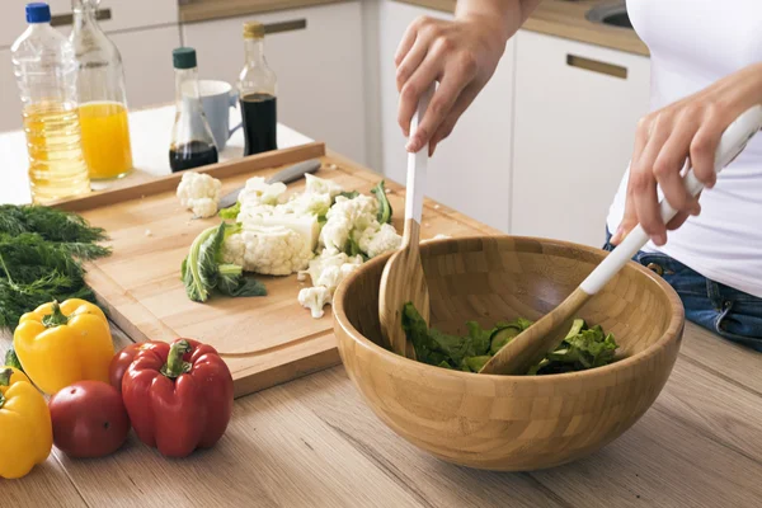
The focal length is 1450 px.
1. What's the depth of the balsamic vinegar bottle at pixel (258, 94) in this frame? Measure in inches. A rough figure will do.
About 79 inches
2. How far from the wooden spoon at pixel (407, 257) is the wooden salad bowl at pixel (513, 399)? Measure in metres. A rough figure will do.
About 0.24 metres
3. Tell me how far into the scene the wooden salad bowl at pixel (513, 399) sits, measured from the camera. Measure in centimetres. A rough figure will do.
About 110 centimetres
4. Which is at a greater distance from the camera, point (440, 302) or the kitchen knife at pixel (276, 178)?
The kitchen knife at pixel (276, 178)
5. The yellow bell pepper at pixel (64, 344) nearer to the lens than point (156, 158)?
Yes
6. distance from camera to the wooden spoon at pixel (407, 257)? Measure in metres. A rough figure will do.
About 1.30 metres
